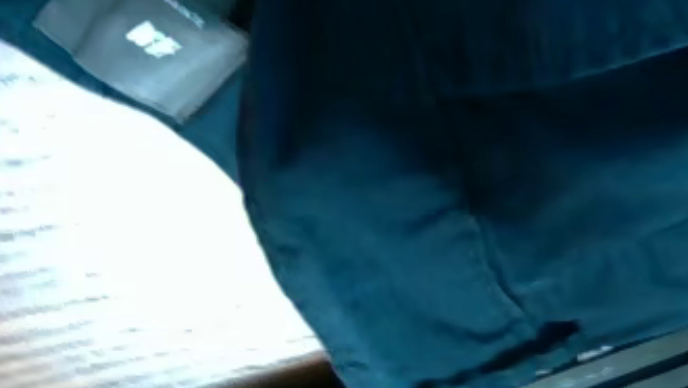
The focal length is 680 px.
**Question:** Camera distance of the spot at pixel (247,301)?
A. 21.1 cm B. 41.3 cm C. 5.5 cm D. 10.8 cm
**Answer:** A. 21.1 cm

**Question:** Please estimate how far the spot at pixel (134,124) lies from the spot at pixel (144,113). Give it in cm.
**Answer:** 0.4 cm

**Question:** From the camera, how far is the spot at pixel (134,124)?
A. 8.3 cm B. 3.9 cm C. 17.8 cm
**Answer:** C. 17.8 cm

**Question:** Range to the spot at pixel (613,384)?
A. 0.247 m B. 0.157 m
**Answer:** A. 0.247 m

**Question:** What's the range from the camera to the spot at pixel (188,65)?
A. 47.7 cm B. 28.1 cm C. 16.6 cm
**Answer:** C. 16.6 cm

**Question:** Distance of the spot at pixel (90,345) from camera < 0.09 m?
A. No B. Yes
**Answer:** A. No

